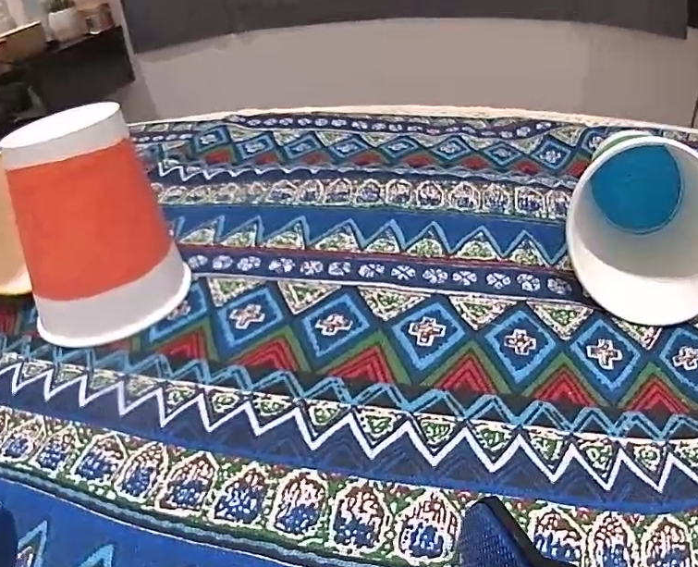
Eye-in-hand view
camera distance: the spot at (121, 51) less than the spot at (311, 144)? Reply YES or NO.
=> NO
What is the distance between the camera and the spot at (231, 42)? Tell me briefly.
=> The scene depth at the spot at (231, 42) is 108.4 cm.
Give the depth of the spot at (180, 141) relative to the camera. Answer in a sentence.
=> The estimated depth of the spot at (180, 141) from the camera is 46.1 cm.
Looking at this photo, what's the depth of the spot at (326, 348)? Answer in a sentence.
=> From the viewpoint of this photo, the spot at (326, 348) is 21.4 cm away.
